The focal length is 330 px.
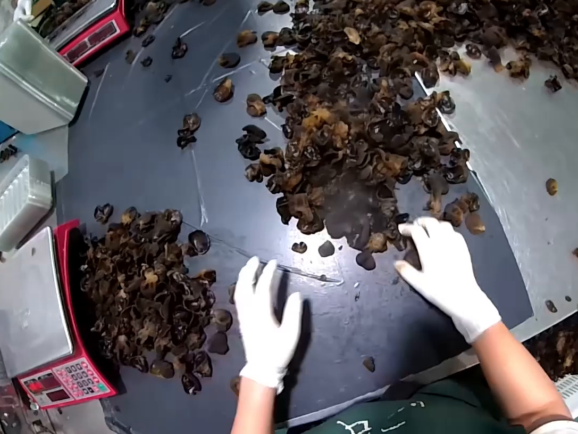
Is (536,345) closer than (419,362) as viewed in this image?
No

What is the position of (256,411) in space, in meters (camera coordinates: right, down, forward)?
(-0.049, 0.233, 0.348)

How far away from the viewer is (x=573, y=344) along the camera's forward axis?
648mm

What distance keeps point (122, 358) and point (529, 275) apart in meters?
0.693

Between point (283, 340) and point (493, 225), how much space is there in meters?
0.347

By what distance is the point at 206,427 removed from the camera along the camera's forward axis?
45.1cm

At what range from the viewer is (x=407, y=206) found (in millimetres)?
456

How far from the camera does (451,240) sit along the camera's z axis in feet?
1.263

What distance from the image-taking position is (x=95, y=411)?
0.487 metres

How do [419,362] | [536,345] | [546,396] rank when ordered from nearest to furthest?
[546,396]
[419,362]
[536,345]

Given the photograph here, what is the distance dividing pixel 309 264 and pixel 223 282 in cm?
13.4

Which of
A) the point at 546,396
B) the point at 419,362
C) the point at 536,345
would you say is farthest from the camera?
the point at 536,345

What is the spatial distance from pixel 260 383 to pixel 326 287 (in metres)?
0.165

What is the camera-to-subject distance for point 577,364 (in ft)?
2.063

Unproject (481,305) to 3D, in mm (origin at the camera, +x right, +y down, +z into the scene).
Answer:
(228, 104, 331)

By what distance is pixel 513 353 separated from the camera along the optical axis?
0.945 feet

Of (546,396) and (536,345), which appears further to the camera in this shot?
(536,345)

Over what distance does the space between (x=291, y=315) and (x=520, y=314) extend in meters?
0.345

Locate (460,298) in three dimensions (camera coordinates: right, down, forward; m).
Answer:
(0.203, 0.096, 0.342)

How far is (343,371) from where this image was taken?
424 mm

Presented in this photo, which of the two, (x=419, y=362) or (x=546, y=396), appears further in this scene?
(x=419, y=362)

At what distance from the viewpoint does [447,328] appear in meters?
0.408

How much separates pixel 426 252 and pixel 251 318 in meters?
0.237
